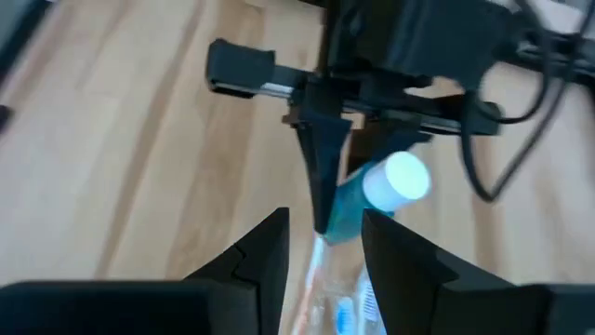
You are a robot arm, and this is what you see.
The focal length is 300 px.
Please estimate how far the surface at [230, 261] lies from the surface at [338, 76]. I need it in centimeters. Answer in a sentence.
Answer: The segment joining the surface at [230, 261] and the surface at [338, 76] has a length of 12.9 cm.
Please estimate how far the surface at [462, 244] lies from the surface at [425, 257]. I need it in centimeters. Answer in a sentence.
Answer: The segment joining the surface at [462, 244] and the surface at [425, 257] has a length of 30.6 cm.
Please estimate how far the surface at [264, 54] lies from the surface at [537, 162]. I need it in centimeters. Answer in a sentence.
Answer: The segment joining the surface at [264, 54] and the surface at [537, 162] has a length of 41.7 cm.
